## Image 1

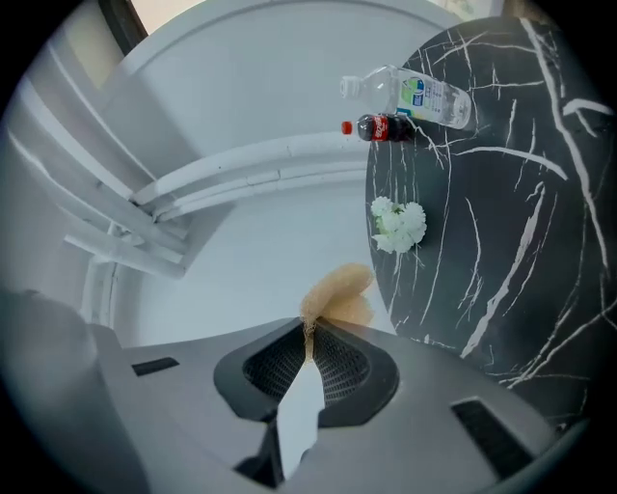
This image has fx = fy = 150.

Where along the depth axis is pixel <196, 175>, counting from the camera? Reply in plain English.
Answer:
The camera's distance to pixel <196, 175> comes out to 517mm.
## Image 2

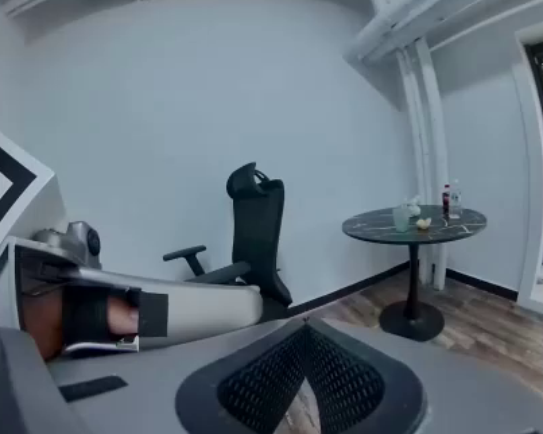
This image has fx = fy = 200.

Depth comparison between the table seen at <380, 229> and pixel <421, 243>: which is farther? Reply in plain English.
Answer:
Measured from the camera, the farther of the table seen at <380, 229> and pixel <421, 243> is the table seen at <380, 229>.
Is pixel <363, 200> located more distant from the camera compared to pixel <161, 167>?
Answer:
yes
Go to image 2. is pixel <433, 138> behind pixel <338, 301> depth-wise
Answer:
no
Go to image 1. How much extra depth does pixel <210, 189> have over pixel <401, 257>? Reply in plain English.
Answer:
Behind pixel <401, 257>, at a greater camera distance, sits pixel <210, 189>, by 216mm.
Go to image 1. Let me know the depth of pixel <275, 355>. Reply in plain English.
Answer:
The camera's distance to pixel <275, 355> comes out to 70mm.
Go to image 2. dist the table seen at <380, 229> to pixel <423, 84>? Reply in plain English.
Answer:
distance from the table seen at <380, 229> to pixel <423, 84> is roughly 1194mm
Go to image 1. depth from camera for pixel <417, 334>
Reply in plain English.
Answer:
Relative to the camera, pixel <417, 334> sits at a depth of 326mm.
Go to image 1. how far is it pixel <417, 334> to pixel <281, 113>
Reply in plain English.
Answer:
The distance of pixel <417, 334> from pixel <281, 113> is about 959mm.
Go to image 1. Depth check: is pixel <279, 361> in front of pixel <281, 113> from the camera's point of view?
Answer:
yes
